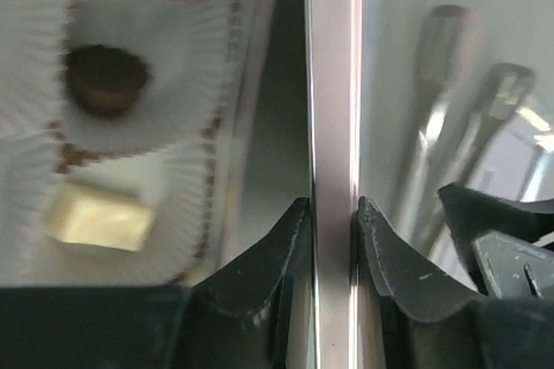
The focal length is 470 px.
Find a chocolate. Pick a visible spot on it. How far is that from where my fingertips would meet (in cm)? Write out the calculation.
Where the fingertips would meet: at (334, 208), depth ≈ 14.9 cm
Chocolate: at (107, 77), depth ≈ 16.6 cm
Ahead = object depth - fingertip depth = 16.6 - 14.9 = 1.7 cm
Right of the fingertips ≈ -8.1 cm
Down from the fingertips ≈ -4.5 cm
Straight-line distance = sqrt(ahead^2 + right^2 + down^2) = sqrt(1.7^2 + (-8.1)^2 + (-4.5)^2) = 9.4 cm
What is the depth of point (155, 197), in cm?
20.2
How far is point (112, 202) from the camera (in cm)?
18.4
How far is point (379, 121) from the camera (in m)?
0.34
